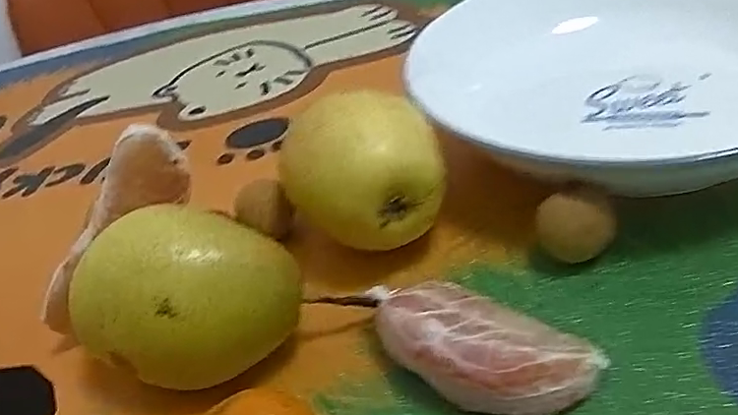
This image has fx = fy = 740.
- Real size question: the brown fruit near 577,222 or the pear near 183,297, which is bigger?
Options: the brown fruit | the pear
- the pear
- Which way across the photo must the pear be dragged so that it reaches the white plate near 631,76? Answer right or left.
Options: right | left
- right
- If you use the pear as a reference, is the brown fruit near 577,222 on the left or the right in the photo?
Options: right | left
- right
